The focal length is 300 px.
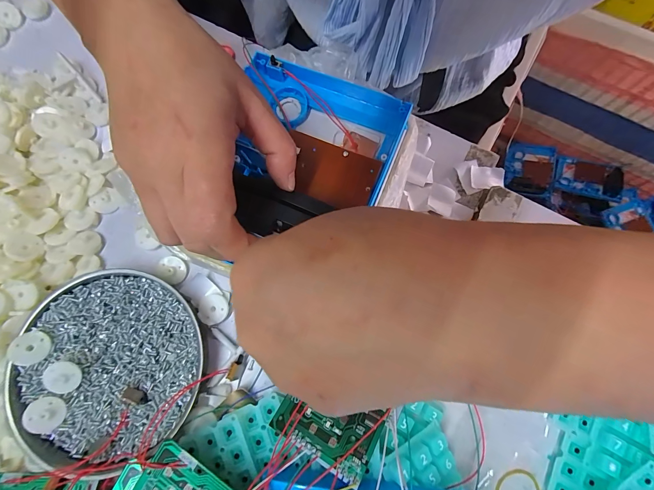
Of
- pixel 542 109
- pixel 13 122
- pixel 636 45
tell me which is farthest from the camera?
pixel 542 109

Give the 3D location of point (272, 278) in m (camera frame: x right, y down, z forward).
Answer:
(-0.019, 0.011, 0.105)

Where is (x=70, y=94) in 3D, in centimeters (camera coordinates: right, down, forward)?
(-23.8, -14.0, 28.3)

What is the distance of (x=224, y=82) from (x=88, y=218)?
19.0cm

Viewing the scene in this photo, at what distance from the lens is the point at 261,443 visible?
20.9 centimetres

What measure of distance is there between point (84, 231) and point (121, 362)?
114mm

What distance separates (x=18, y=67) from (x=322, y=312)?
40.5cm

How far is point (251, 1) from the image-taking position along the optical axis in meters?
0.370

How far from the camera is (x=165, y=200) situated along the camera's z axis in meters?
0.158

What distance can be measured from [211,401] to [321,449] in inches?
3.66

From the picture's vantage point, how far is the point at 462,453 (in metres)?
0.211

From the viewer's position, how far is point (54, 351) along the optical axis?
8.74 inches

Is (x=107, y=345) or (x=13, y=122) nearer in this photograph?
(x=107, y=345)

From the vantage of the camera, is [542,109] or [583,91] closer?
[583,91]

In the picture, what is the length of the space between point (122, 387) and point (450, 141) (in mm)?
333

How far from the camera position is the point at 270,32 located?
0.338 metres

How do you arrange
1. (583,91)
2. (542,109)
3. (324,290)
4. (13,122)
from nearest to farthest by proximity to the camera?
1. (324,290)
2. (13,122)
3. (583,91)
4. (542,109)

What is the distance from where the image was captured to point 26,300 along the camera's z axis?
0.745ft

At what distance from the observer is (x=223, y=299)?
24.3 centimetres

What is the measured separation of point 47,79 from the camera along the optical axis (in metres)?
0.287

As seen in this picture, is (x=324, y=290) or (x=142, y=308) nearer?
(x=324, y=290)

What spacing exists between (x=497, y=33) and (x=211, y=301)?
0.275 meters

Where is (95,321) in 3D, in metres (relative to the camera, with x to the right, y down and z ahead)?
(-0.176, 0.058, 0.231)
